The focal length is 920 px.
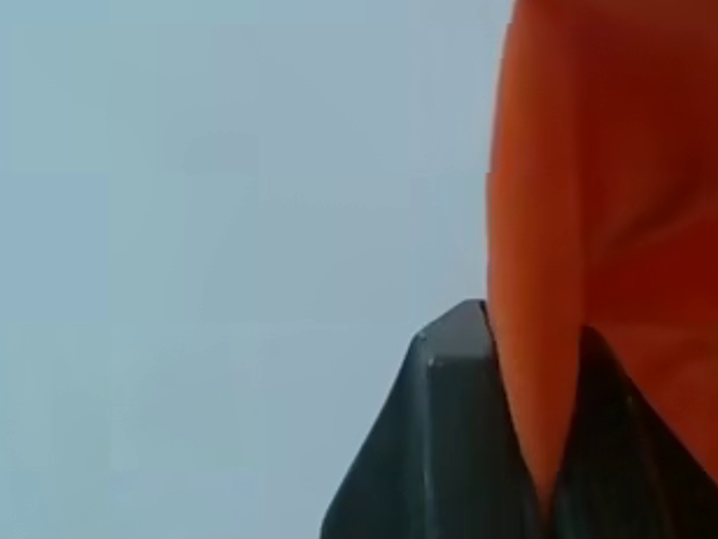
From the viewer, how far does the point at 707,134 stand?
0.08 meters

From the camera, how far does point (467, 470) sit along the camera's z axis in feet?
0.21

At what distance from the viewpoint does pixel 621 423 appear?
0.07m

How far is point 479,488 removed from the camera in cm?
6.4

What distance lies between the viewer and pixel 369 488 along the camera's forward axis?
0.07 meters

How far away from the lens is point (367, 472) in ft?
0.23

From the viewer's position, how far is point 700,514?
65mm

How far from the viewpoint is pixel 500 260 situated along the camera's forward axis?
7.6 centimetres
